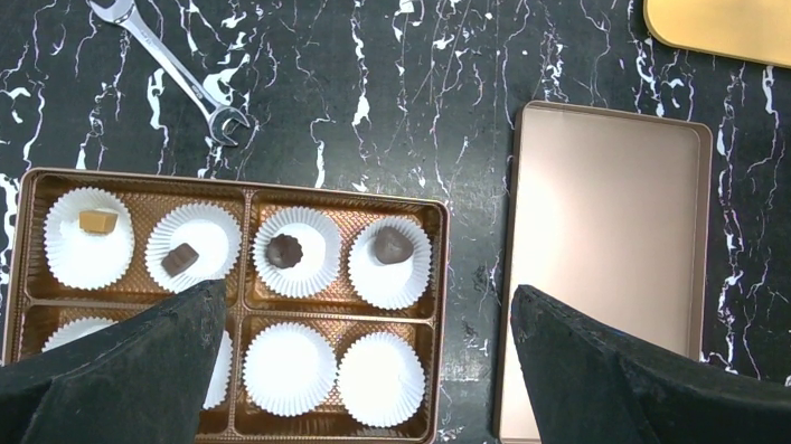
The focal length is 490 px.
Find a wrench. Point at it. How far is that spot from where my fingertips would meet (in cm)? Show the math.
Where the fingertips would meet: at (366, 293), depth ≈ 14.9 cm
Wrench: at (120, 13), depth ≈ 40.5 cm
Forward = object depth - fingertip depth = 40.5 - 14.9 = 25.6 cm
Right of the fingertips ≈ -21.2 cm
Down from the fingertips ≈ -20.6 cm
Distance = √(forward² + right² + down²) = √(25.6² + (-21.2)² + (-20.6)²) = 39.1 cm
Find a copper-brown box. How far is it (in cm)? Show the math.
Position in the image: (45, 304)
Opposite edges: (8, 299), (442, 331)
Apparent span = √((442 - 8)² + (331 - 299)²) = 435 px
Physical span ≈ 32.2 cm
Depth = focal length · physical span / apparent span = 490 · 32.2 / 435 = 36.3 cm
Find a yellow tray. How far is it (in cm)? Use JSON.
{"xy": [736, 10], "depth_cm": 49.4}
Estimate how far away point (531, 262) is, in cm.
45.6
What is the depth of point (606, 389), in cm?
8.9
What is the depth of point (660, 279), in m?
0.475
